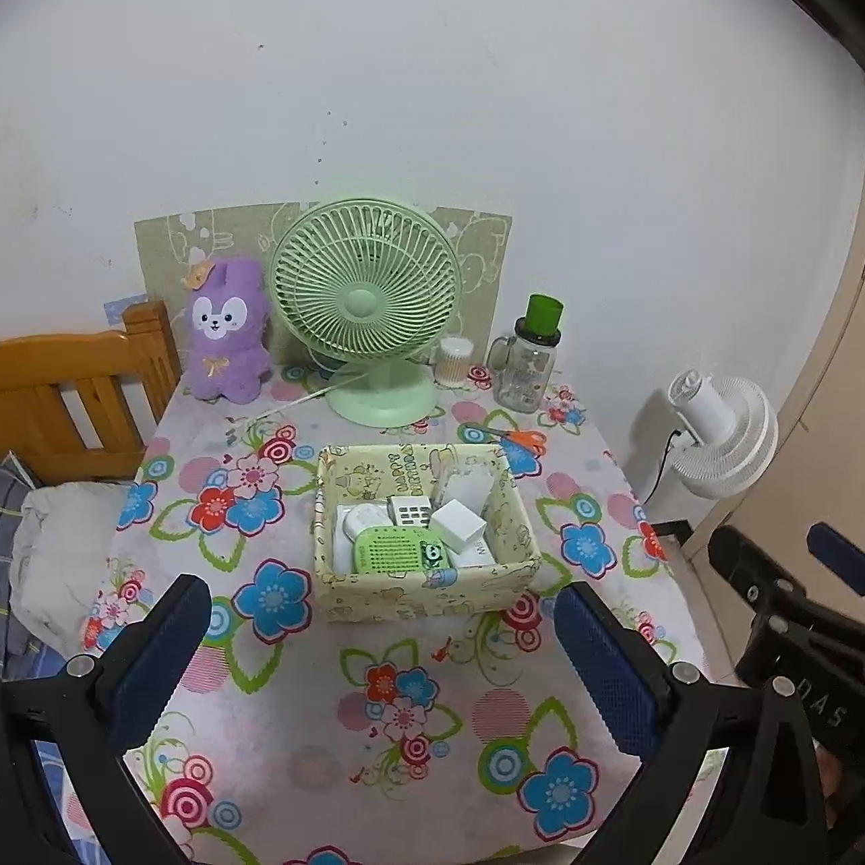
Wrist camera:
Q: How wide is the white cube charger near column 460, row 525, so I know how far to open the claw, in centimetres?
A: 5.1 centimetres
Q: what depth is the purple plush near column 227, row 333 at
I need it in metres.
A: 0.560 metres
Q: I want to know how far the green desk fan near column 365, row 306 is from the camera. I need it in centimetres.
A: 42.2 centimetres
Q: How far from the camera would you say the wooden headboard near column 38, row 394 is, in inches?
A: 25.2 inches
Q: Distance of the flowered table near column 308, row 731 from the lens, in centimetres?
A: 31.0 centimetres
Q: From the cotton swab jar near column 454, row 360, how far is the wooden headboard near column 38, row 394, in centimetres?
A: 83.3 centimetres
